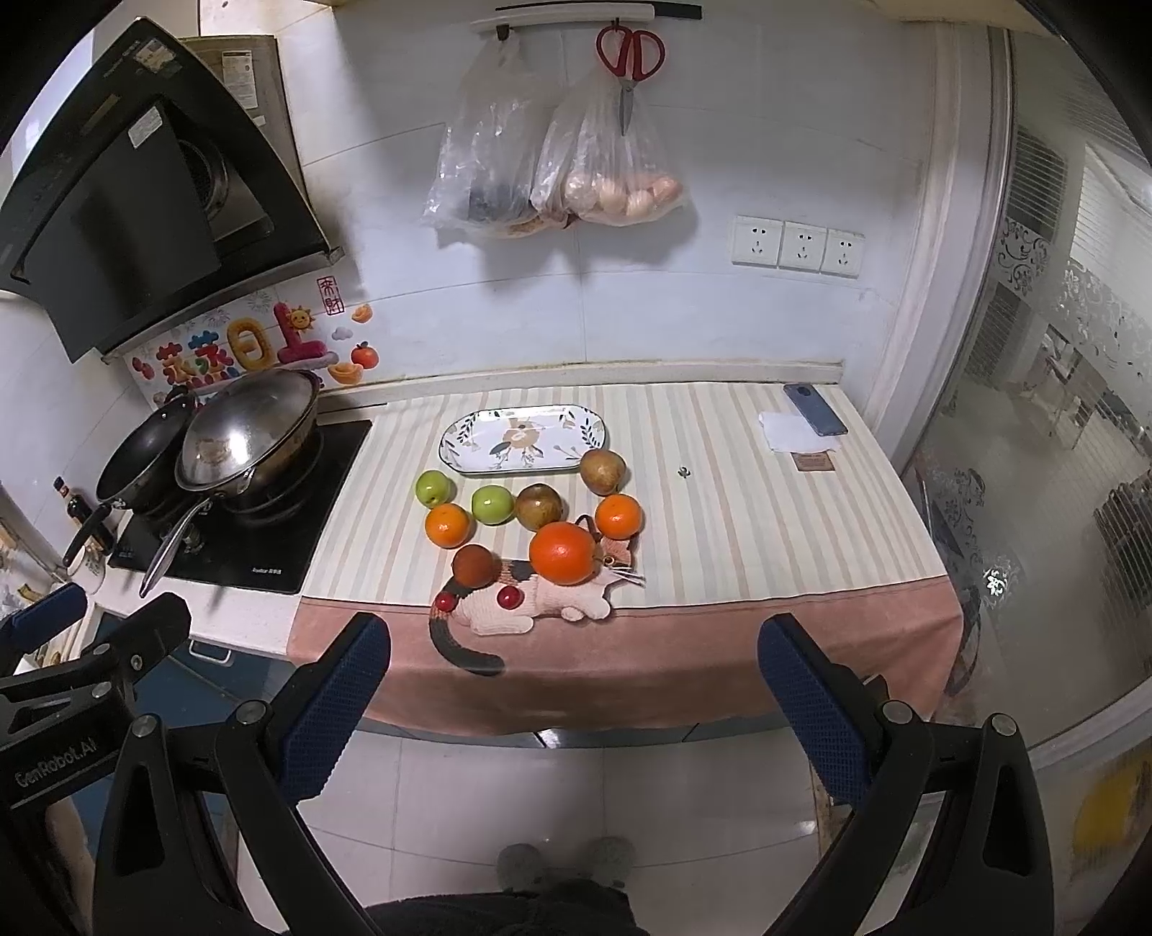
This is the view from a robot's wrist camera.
> Can I get the width of the big orange @ (x=561, y=551) in inches?
3.1 inches
> What is the true length of the patterned oval plate, not its size in pixels in inches?
10.8 inches
> What's the as-the-crow-flies distance from the stove @ (x=258, y=541) to the patterned oval plate @ (x=510, y=440) in inches?
19.2 inches
